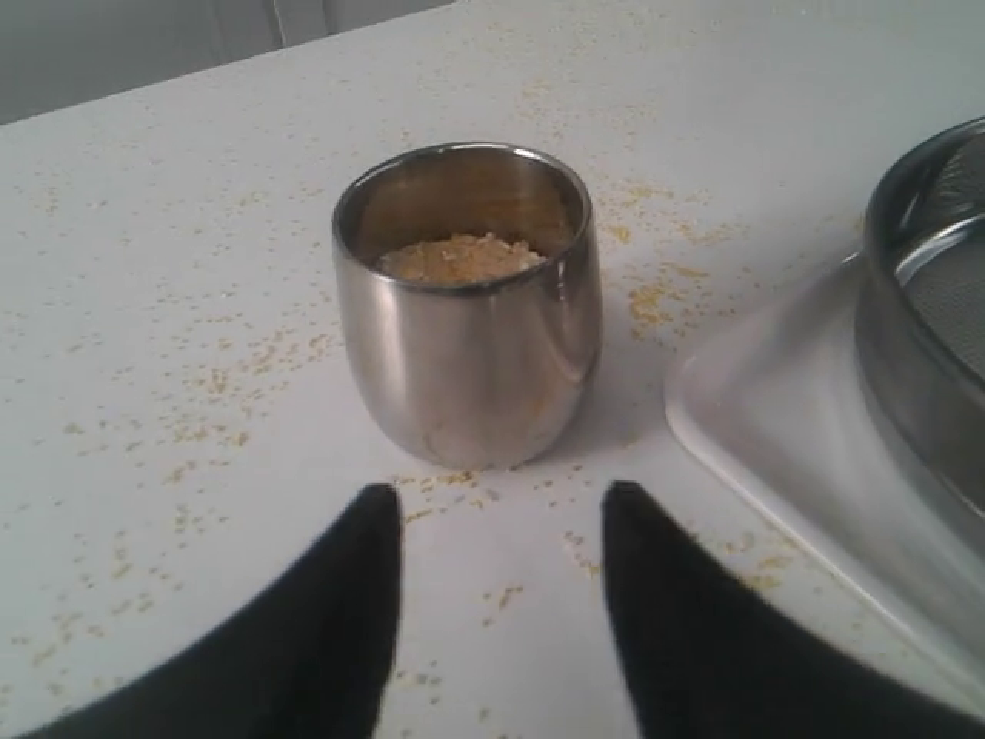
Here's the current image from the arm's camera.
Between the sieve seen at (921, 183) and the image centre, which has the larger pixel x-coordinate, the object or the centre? The object
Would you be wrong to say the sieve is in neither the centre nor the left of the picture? No
